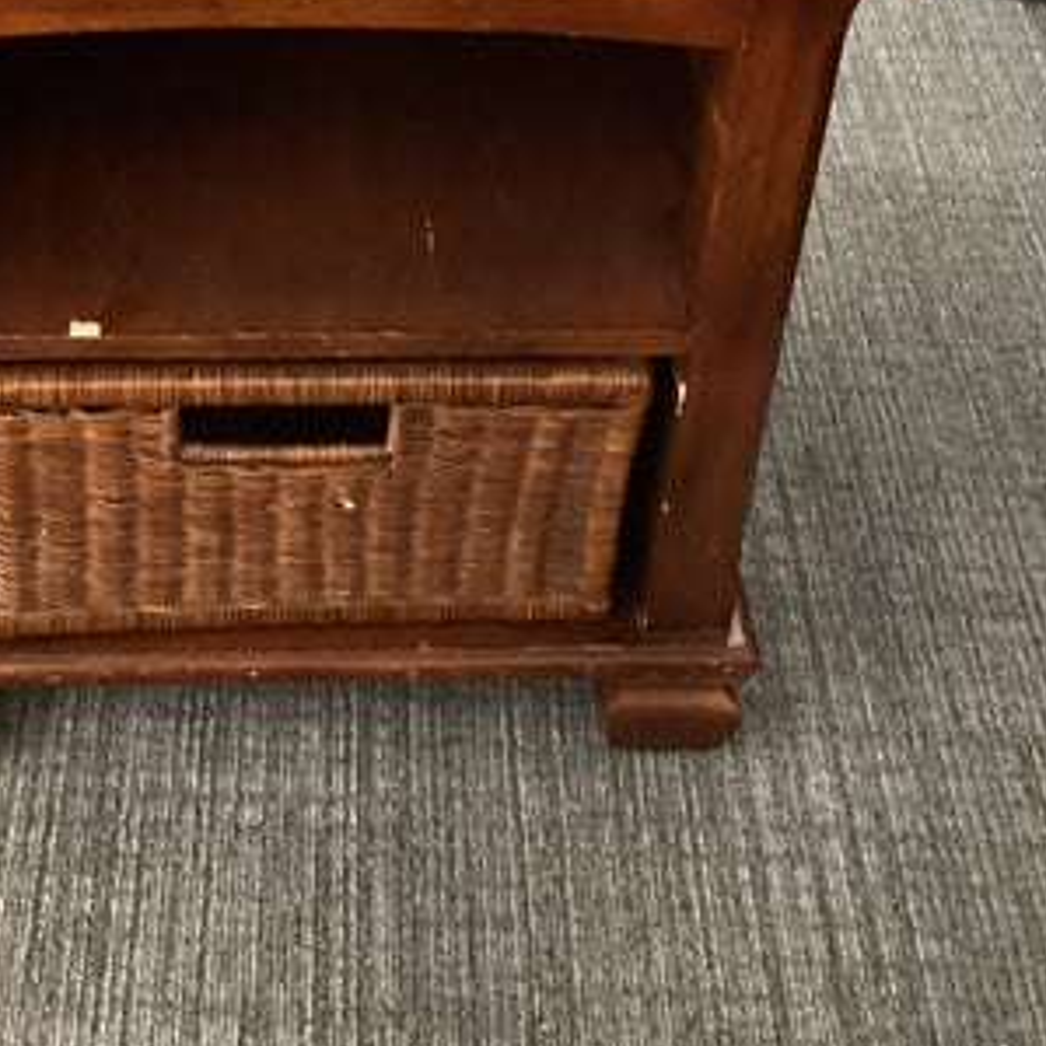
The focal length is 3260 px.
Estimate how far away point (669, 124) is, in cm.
169.9
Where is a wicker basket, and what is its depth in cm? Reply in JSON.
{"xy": [267, 495], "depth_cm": 163.5}
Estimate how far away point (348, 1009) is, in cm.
163.2
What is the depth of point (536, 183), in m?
1.661
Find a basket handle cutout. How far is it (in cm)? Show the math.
Location: (281, 432)
Edge pixels: (176, 432), (390, 432)
Apparent span = 390 - 176 = 214 px
Actual span ~ 11.4 cm
Distance from the camera = focal length * actual span / apparent span = 3260 * 11.4 / 214 = 173.7 cm
